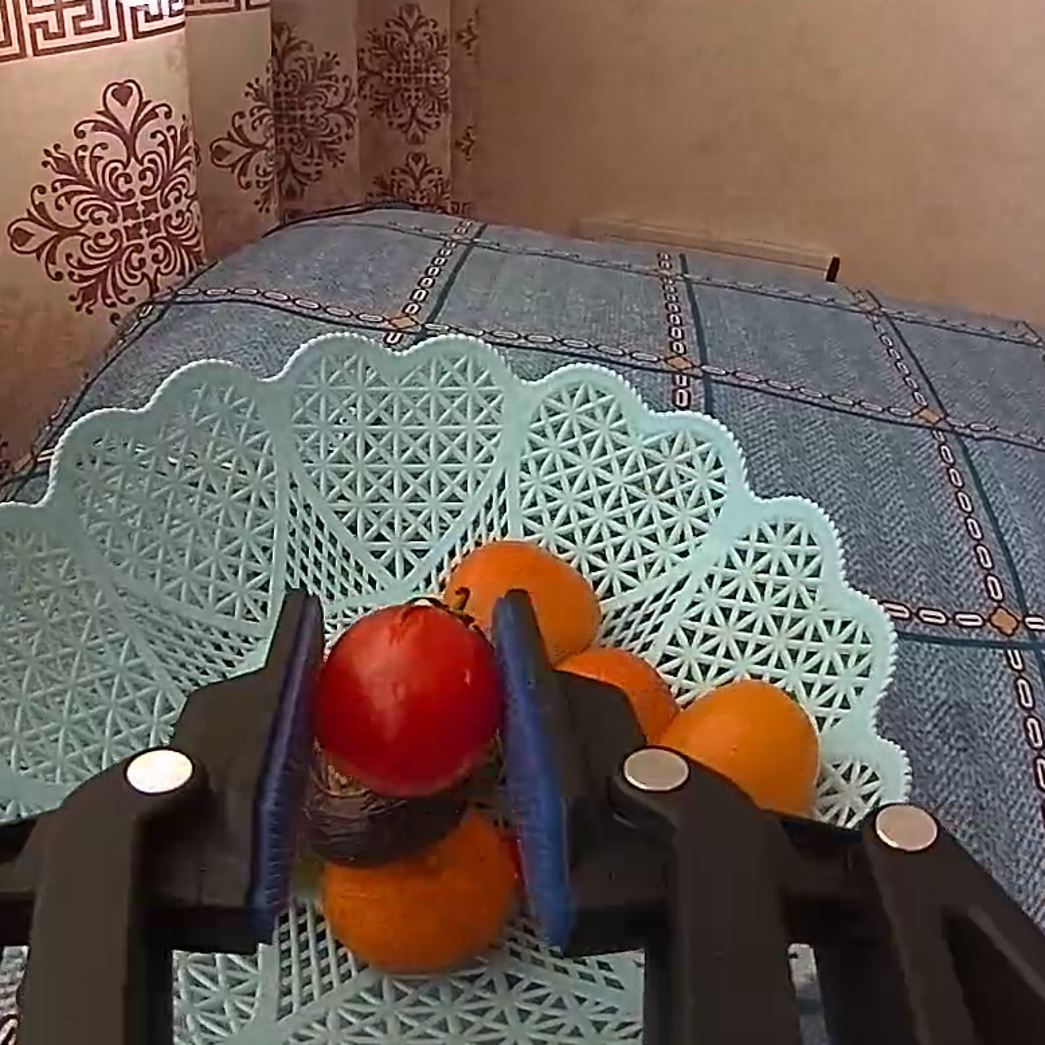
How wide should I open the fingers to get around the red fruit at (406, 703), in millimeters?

About 25 mm.

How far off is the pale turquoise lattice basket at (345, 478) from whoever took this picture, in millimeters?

Estimated at 255 mm.

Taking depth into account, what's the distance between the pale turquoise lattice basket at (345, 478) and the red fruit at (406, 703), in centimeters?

approx 15.4 cm

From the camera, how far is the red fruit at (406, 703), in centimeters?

Estimated at 10.3 cm.

